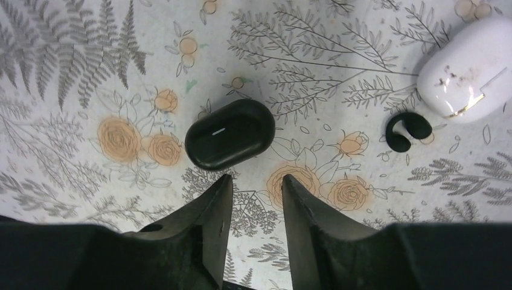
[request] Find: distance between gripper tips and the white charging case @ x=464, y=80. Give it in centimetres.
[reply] The Euclidean distance from the gripper fingertips to the white charging case @ x=464, y=80 is 12.4 centimetres.
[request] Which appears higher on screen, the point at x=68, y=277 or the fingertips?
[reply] In the image, the fingertips appear higher than the point at x=68, y=277.
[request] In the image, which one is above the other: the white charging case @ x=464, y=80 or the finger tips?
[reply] In the image, the white charging case @ x=464, y=80 is above the finger tips.
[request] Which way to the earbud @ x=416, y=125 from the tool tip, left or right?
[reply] The side of the gripper that the earbud @ x=416, y=125 is on is the right.
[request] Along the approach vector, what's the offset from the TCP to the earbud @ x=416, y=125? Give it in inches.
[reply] The approach-axis offset between the TCP and the earbud @ x=416, y=125 is 1.3 inches.
